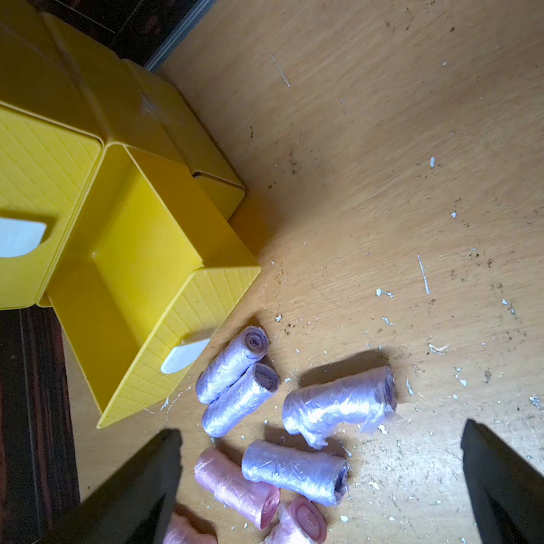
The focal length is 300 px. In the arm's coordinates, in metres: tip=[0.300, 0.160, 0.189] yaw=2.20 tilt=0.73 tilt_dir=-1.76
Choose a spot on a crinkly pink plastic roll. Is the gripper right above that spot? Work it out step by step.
Crinkly pink plastic roll: pixel (301, 516)
Where the gripper would land: (432, 345)
Offset right in the image ~ -0.118 m
Offset up in the image ~ -0.162 m
Image right, in the arm's axes = (cos(yaw), sin(yaw)) = (cos(2.20), sin(2.20)) = (-0.589, 0.808)
Image up, in the arm's axes = (-sin(yaw), cos(yaw)) = (-0.808, -0.589)
Move = offset right * image right + offset up * image up = -0.118 * (-0.589, 0.808) + (-0.162) * (-0.808, -0.589) = (0.200, 0.000) m
Goal = tip + move = (0.300, 0.160) + (0.200, 0.000) = (0.500, 0.160) m
Length of the move = sqrt(0.200**2 + 0.000**2) = 0.200 m
Lined up (within 0.02 m)? 0.200 >= 0.02, so no
